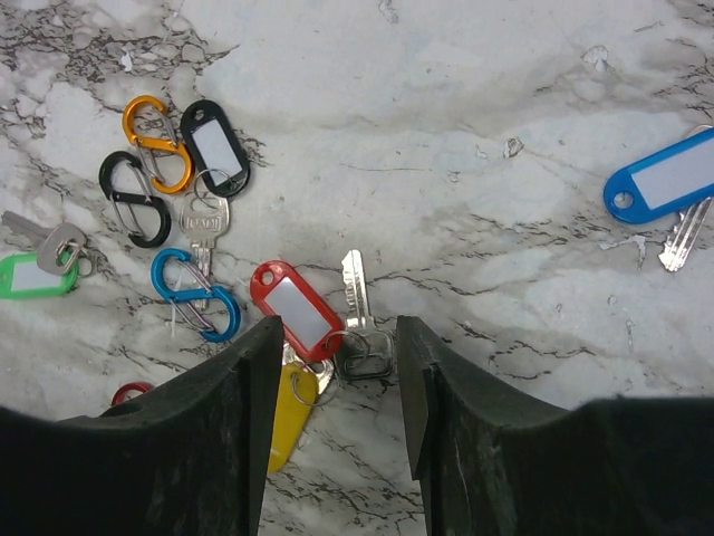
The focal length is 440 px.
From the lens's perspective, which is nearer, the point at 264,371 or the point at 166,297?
the point at 264,371

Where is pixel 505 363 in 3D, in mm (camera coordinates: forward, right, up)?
(167, 56, -36)

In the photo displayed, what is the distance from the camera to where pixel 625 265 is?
6.31 inches

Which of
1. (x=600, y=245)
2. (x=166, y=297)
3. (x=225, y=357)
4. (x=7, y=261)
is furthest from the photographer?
(x=7, y=261)

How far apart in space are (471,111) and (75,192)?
0.621 feet

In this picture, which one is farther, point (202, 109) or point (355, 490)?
point (202, 109)

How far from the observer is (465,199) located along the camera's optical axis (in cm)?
17.3

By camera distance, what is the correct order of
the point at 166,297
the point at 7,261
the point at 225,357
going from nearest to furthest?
the point at 225,357
the point at 166,297
the point at 7,261

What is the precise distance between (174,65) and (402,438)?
19.5cm

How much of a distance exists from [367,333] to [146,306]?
0.104 meters

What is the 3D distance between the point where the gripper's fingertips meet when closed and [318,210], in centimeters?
5.8

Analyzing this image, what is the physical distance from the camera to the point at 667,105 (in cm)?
16.0

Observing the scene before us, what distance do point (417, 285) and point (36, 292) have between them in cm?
18.3

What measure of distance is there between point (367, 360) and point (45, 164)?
18.8cm

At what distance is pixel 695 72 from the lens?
159mm

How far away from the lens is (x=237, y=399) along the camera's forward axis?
0.089m

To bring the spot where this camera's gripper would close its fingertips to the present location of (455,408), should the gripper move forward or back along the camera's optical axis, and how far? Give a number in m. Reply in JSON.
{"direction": "back", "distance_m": 0.075}

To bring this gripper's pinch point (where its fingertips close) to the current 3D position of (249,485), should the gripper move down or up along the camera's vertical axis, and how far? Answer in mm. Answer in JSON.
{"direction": "down", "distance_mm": 30}

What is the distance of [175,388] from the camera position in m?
0.085

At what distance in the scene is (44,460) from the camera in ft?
0.128

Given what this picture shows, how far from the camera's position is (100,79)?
213 mm

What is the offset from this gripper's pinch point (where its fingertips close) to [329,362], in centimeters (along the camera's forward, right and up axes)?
(3.1, -0.5, -2.0)

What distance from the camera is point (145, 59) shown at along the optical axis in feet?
0.683

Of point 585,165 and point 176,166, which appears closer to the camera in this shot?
point 585,165

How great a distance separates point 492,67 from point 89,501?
185 mm

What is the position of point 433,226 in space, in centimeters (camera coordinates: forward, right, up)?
(17.6, 3.0, 1.8)

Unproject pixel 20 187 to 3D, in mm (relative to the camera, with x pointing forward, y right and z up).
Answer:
(220, -171, 42)
